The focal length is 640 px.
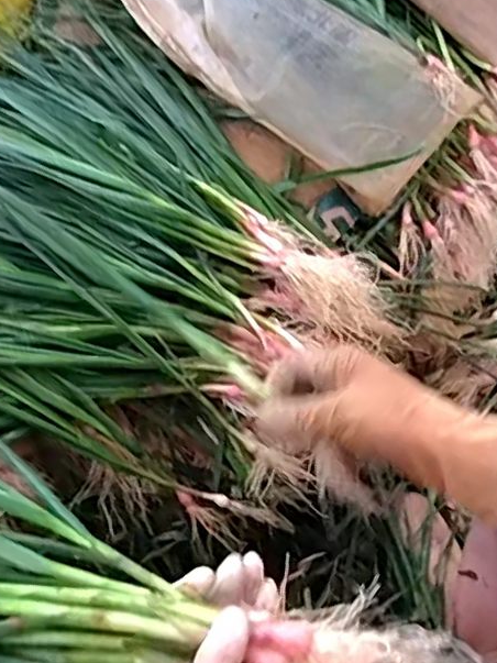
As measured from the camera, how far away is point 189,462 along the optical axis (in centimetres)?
59.1

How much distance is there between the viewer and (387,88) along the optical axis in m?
0.677

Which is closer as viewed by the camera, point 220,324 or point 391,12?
point 220,324

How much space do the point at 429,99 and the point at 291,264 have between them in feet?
0.833

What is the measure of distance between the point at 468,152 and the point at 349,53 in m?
0.168

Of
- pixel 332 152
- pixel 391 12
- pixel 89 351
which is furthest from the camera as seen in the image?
pixel 391 12

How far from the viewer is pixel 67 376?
1.743 ft

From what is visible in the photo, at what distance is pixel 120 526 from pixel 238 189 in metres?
0.336

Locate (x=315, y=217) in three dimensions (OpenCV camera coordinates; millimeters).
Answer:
(71, -121, 673)

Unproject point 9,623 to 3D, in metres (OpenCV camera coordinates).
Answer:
(-0.130, 0.160, 0.354)

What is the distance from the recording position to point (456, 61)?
77.3cm

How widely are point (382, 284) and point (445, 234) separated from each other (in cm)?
9.5

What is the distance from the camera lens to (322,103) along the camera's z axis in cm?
66.1

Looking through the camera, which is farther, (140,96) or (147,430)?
(140,96)

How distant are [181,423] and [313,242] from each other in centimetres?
21.9

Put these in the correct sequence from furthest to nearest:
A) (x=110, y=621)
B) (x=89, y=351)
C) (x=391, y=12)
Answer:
(x=391, y=12) → (x=89, y=351) → (x=110, y=621)

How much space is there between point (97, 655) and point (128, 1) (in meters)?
0.636

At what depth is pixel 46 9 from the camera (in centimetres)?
77.1

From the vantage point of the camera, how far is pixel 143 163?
602 mm

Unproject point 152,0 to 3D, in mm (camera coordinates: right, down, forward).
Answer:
(-101, -351, 696)

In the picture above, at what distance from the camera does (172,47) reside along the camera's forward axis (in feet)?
2.215

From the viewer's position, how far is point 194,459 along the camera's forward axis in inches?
23.38

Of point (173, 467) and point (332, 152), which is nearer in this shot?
point (173, 467)
